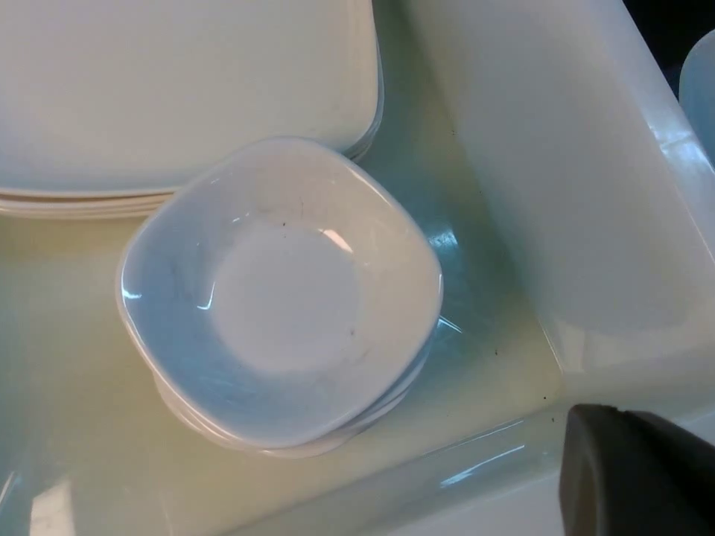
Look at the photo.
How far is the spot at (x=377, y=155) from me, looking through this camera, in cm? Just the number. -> 41
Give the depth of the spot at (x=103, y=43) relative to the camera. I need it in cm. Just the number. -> 38
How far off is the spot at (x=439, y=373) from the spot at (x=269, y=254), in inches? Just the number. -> 5
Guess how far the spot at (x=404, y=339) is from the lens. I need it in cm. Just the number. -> 29
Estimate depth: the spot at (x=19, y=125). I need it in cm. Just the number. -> 36
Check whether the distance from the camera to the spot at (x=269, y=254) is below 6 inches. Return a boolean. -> False
